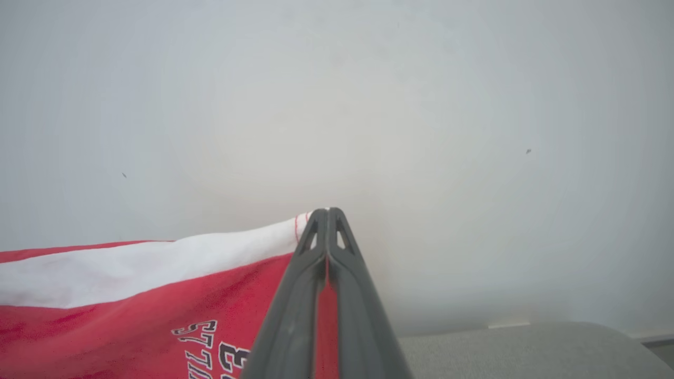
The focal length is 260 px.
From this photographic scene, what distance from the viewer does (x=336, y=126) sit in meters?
0.338

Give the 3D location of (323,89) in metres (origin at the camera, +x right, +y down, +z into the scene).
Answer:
(-0.018, -0.150, 0.321)

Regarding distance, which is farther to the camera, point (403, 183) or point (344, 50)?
point (403, 183)

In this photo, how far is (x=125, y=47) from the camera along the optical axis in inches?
12.45

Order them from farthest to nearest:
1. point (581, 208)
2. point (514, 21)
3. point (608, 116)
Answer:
point (581, 208) > point (608, 116) > point (514, 21)

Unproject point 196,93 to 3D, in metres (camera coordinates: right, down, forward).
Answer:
(-0.186, -0.152, 0.333)

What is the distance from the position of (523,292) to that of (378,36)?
0.455 meters

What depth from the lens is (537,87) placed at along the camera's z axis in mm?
301

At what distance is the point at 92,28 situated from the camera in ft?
1.040

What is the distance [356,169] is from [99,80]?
14.65 inches

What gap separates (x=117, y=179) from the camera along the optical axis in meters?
0.394

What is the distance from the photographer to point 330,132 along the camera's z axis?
342mm

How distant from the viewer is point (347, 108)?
1.076 ft

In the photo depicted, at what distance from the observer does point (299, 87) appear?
32.1 centimetres

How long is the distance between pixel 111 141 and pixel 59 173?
13.2 centimetres

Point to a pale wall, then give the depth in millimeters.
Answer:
(368, 105), 325 millimeters

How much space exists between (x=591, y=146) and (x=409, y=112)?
0.795 ft
